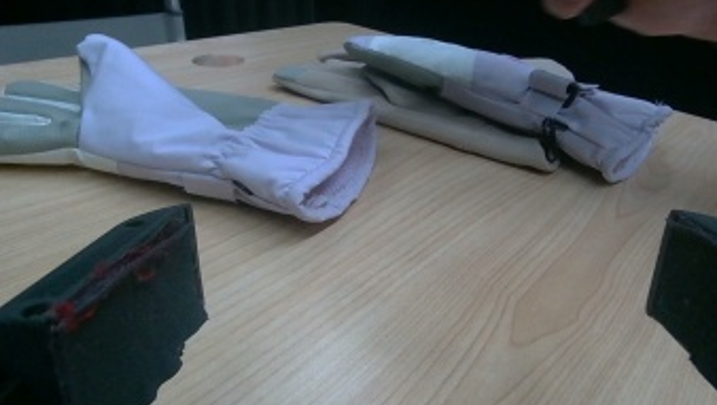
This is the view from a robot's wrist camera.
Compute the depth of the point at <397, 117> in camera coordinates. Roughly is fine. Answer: 13 inches.
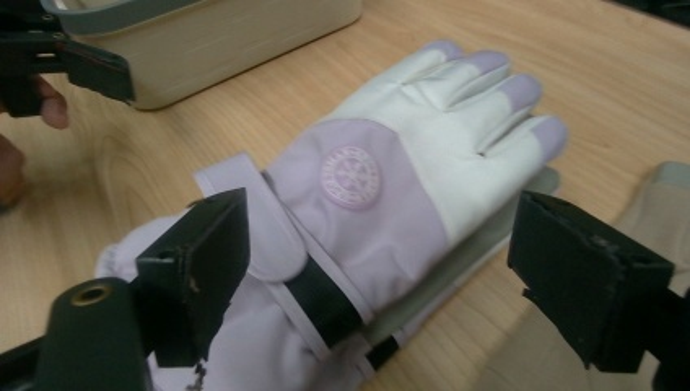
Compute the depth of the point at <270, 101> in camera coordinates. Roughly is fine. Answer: 12 inches.
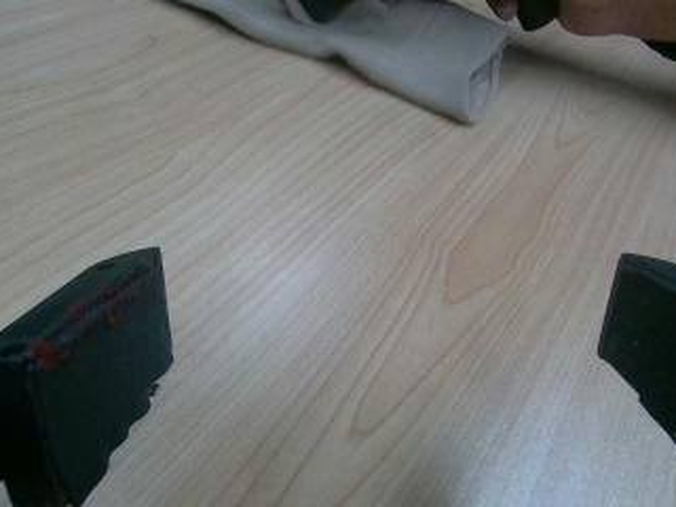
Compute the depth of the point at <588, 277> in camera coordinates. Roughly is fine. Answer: 7 inches.
